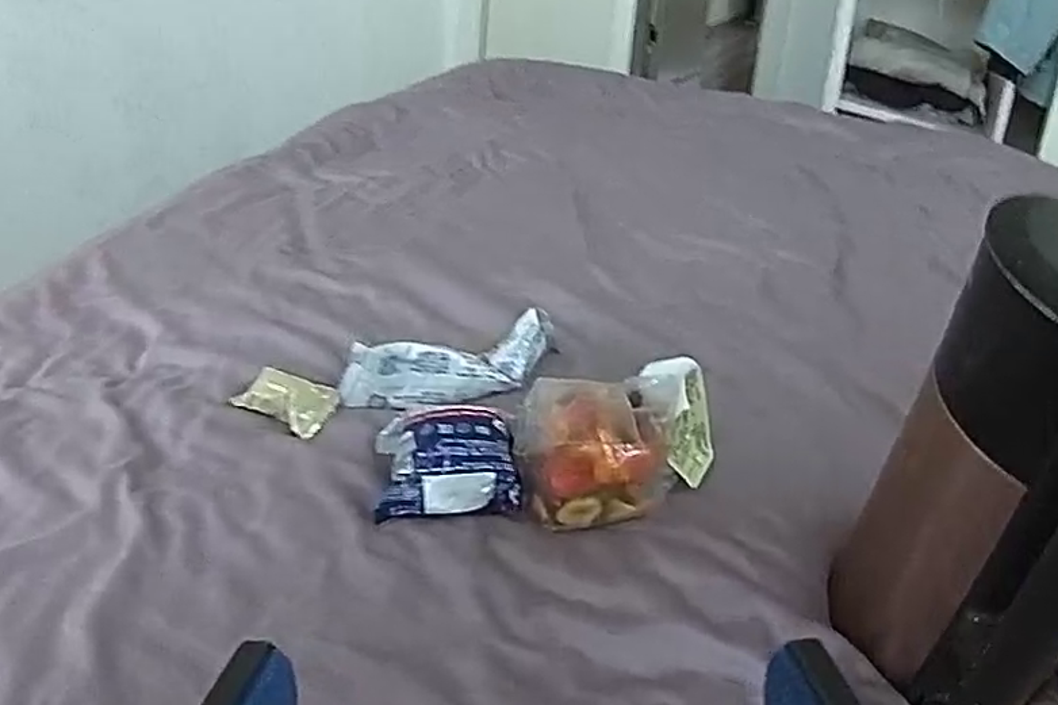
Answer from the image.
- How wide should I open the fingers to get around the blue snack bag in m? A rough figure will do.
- roughly 0.06m
